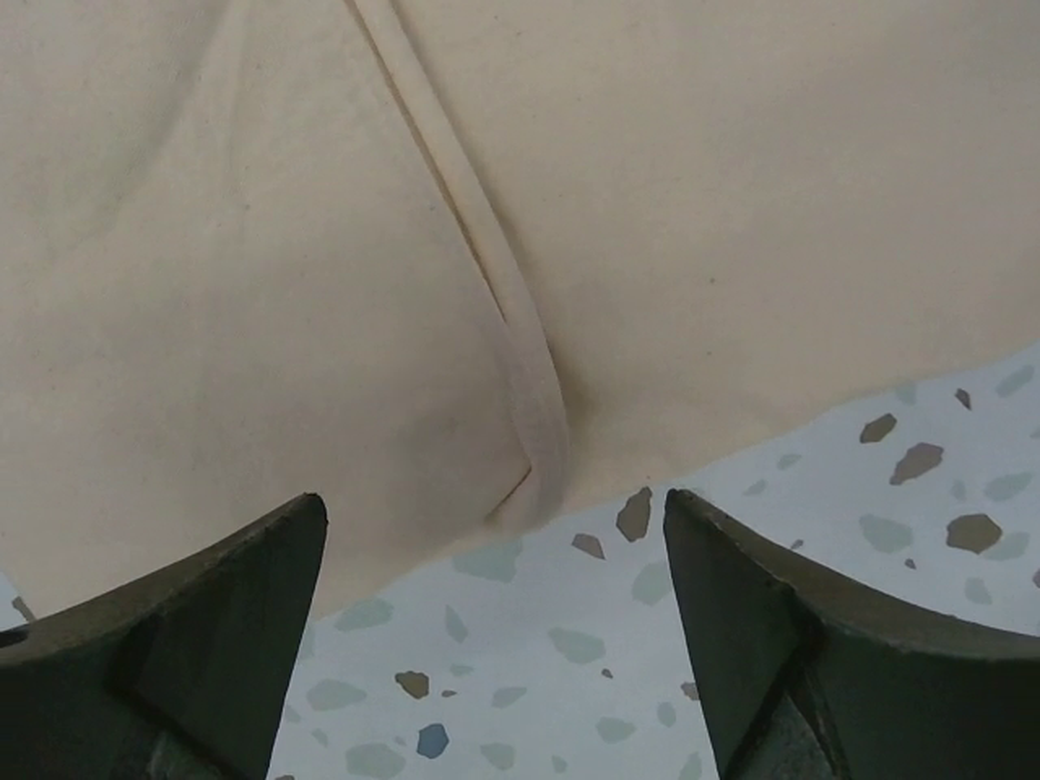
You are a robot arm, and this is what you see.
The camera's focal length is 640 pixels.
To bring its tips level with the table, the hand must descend six centimetres.
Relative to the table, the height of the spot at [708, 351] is zero centimetres.
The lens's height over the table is twenty centimetres.
